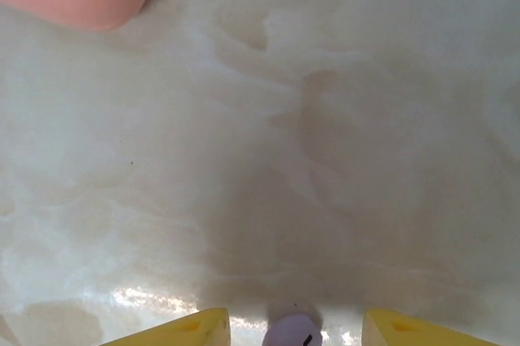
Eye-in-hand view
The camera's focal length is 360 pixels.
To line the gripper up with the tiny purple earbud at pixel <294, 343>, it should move 0.1 cm to the left and 0.4 cm down.
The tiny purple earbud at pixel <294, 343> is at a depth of 9.3 cm.
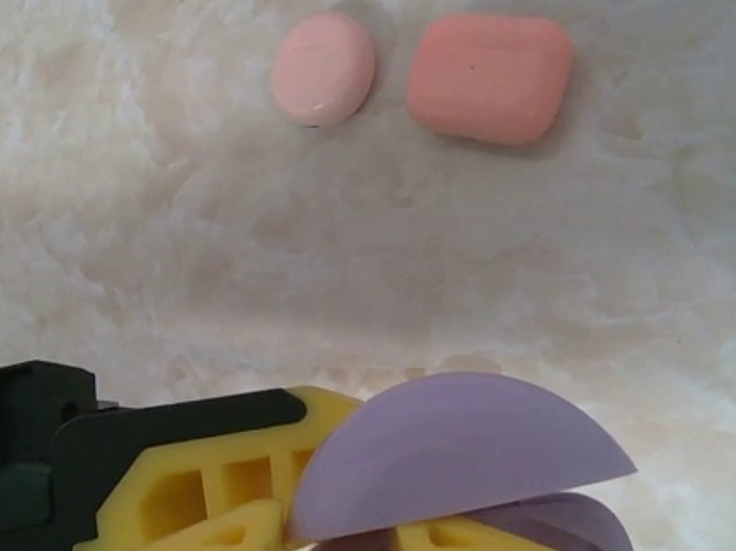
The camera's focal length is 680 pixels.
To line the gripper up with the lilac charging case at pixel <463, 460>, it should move 1.5 cm to the right and 1.5 cm up.
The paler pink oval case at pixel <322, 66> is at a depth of 28.4 cm.
